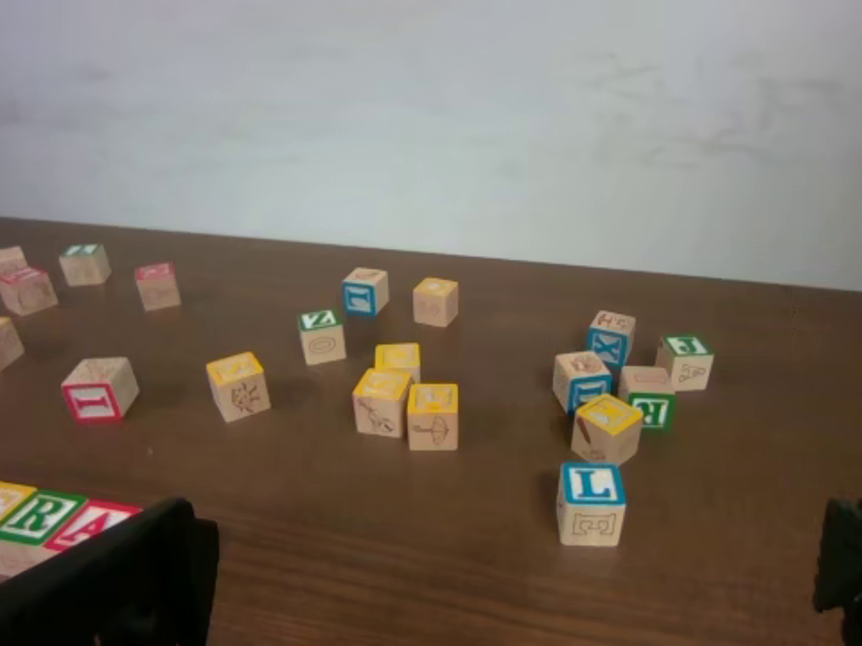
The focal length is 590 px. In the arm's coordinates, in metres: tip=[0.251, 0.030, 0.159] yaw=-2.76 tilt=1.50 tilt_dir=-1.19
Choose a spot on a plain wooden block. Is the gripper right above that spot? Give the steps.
Plain wooden block: pixel (99, 386)
Going straight down, the gripper lands: below the picture
Error right in the picture: about -0.250 m
Error up in the picture: about 0.238 m
Picture right, in the arm's axes = (cos(yaw), sin(yaw)) = (cos(-2.76), sin(-2.76)) = (-0.928, -0.372)
Picture up, in the arm's axes = (-sin(yaw), cos(yaw)) = (0.372, -0.928)
Move = error right * picture right + error up * picture up = -0.250 * (-0.928, -0.372) + 0.238 * (0.372, -0.928) = (0.321, -0.128) m
New position = tip + move = (0.251, 0.030) + (0.321, -0.128) = (0.572, -0.098) m
Distance to move = sqrt(0.321^2 + (-0.128)^2) = 0.346 m
Lined up (within 0.02 m)? 0.346 >= 0.02, so no
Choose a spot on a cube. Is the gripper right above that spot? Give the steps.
Cube: pixel (237, 384)
Going straight down, the gripper lands: below the picture
Error right in the picture: about -0.164 m
Error up in the picture: about 0.247 m
Picture right, in the arm's axes = (cos(yaw), sin(yaw)) = (cos(-2.76), sin(-2.76)) = (-0.928, -0.372)
Picture up, in the arm's axes = (-sin(yaw), cos(yaw)) = (0.372, -0.928)
Move = error right * picture right + error up * picture up = -0.164 * (-0.928, -0.372) + 0.247 * (0.372, -0.928) = (0.244, -0.168) m
New position = tip + move = (0.251, 0.030) + (0.244, -0.168) = (0.495, -0.138) m
Distance to move = sqrt(0.244^2 + (-0.168)^2) = 0.296 m
Lined up (within 0.02 m)? 0.296 >= 0.02, so no
